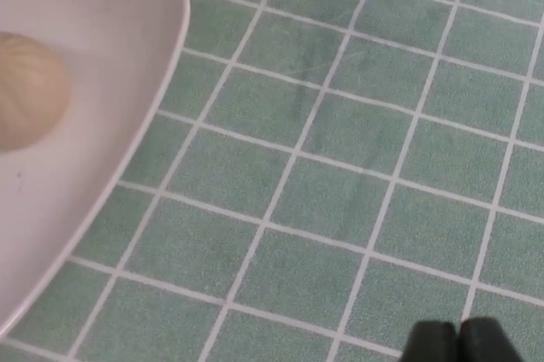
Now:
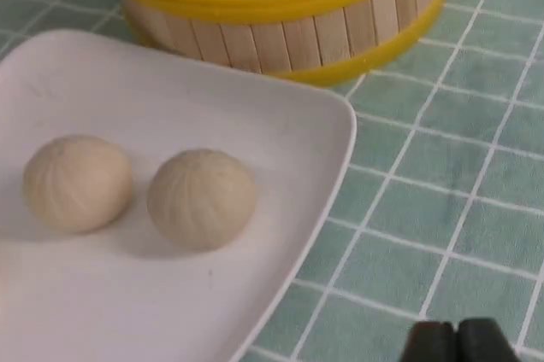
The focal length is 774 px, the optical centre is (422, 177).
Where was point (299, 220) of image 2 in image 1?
[125, 114]
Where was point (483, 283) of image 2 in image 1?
[333, 185]
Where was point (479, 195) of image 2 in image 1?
[332, 87]
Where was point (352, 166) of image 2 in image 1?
[188, 50]
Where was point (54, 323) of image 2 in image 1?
out of view
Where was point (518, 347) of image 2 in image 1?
[367, 252]
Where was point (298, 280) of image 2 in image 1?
[124, 182]
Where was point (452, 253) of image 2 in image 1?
[300, 151]
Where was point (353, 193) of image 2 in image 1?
[189, 82]
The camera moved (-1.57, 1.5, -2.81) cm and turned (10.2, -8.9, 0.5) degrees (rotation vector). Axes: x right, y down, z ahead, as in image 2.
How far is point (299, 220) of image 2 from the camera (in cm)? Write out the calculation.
In image 1: (125, 114)
Lens distortion: small
Corrected for the turn = (125, 114) rotated by (-10.2, 8.9, -0.5) degrees = (256, 254)
Disparity in x = 256 − 299 = -43 px
Pixels from centre = 256 − 422 = -166 px
Depth = (focal length × move right − pixels from centre × move ahead) / disparity = (774 × (-1.57) − (-166) × (-2.81)) / (-43) = (-1215.18 − 466.46) / (-43) = -1681.64 / (-43) = 39.1 cm
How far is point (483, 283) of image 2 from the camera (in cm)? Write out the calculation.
In image 1: (333, 185)
Lens distortion: small
Corrected for the turn = (333, 185) rotated by (-10.2, 8.9, -0.5) degrees = (454, 325)
Disparity in y = 325 − 283 = 42 px
Pixels from centre = 325 − 177 = 148 px
Depth = (focal length × move down − pixels from centre × move ahead) / disparity = (774 × 1.5 − 148 × (-2.81)) / 42 = (1161 − (-415.88)) / 42 = 1576.88 / 42 = 37.5 cm
